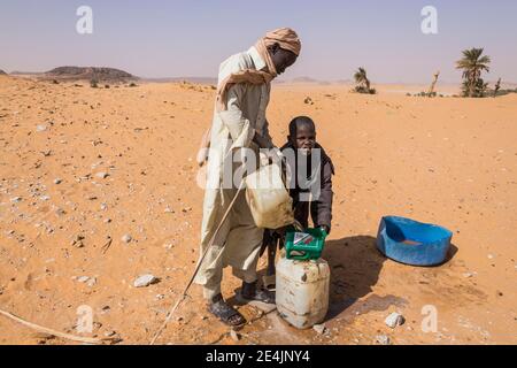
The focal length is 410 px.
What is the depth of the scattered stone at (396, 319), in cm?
303.3
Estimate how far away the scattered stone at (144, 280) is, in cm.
340.2
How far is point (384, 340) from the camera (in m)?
2.850
